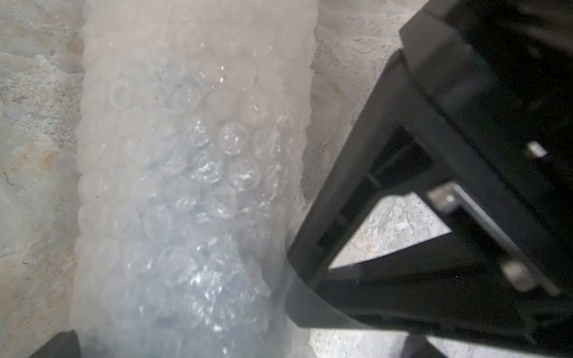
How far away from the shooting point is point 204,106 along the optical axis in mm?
93

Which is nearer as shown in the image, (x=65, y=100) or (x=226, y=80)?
(x=226, y=80)

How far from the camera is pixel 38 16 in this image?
0.419 ft

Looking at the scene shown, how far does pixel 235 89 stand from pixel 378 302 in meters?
0.07

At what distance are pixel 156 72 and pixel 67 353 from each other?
75 mm

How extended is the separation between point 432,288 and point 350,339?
0.07m

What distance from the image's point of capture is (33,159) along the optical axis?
0.408 ft

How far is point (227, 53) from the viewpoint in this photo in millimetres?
95

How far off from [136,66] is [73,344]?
74 mm

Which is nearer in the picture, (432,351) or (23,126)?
(432,351)

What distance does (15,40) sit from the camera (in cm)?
12.5

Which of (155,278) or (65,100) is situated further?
(65,100)

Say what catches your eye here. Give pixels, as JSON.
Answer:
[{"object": "light-blue vase", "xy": [184, 305]}]

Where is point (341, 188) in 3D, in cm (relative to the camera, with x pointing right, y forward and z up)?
(1.3, 8.8, -0.2)

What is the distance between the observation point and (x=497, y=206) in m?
0.07

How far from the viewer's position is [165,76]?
92 mm

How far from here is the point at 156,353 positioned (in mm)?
94

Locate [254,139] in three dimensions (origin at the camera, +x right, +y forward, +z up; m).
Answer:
(-0.010, 0.100, 0.011)
